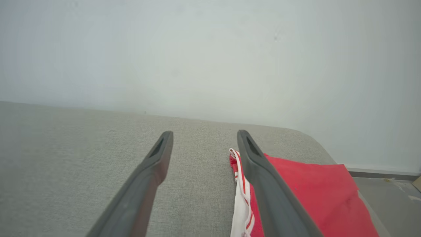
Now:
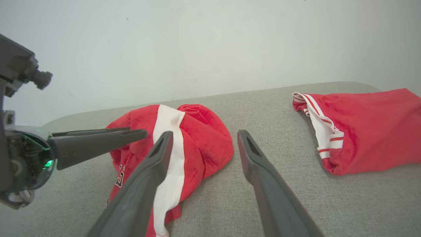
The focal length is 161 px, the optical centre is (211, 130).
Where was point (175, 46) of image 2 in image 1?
[128, 49]
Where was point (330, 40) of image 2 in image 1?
[290, 84]
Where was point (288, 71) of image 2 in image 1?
[247, 104]
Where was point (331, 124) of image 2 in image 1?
[248, 212]
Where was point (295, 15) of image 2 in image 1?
[260, 52]
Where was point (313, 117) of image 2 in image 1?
[238, 190]
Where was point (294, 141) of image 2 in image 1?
[211, 216]
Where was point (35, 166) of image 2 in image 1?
out of view
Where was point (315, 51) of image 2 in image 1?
[275, 92]
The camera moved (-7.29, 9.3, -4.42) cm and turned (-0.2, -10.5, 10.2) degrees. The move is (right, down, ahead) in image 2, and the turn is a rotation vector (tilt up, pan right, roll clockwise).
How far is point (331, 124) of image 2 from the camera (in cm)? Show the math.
In image 1: (248, 212)
Lens distortion: small
With the camera's turn undone = (248, 212) rotated by (0.2, 10.5, -10.2) degrees = (296, 206)
Shift in y = 206 - 124 = 82 px
Pixels from centre = 206 - 130 = 76 px
Depth = (focal length * move down - pixels from centre * move ahead) / shift = (161 * 9.3 - 76 * (-4.42)) / 82 = (1497.3 - (-335.92)) / 82 = 1833.22 / 82 = 22.4 cm
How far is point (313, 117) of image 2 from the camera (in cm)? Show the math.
In image 1: (238, 190)
Lens distortion: small
With the camera's turn undone = (238, 190) rotated by (0.2, 10.5, -10.2) degrees = (280, 184)
Shift in y = 184 - 117 = 67 px
Pixels from centre = 184 - 130 = 54 px
Depth = (focal length * move down - pixels from centre * move ahead) / shift = (161 * 9.3 - 54 * (-4.42)) / 67 = (1497.3 - (-238.68)) / 67 = 1735.98 / 67 = 25.9 cm
